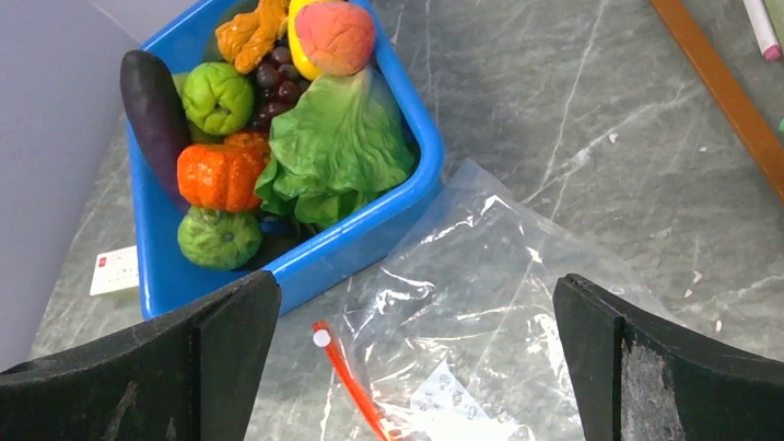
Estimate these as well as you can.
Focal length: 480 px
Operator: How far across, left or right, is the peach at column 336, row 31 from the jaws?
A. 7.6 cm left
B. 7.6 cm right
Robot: A
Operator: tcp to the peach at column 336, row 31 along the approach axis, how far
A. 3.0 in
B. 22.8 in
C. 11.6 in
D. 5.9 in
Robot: C
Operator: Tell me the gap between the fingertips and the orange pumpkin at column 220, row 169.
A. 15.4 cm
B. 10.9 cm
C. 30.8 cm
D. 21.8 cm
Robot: C
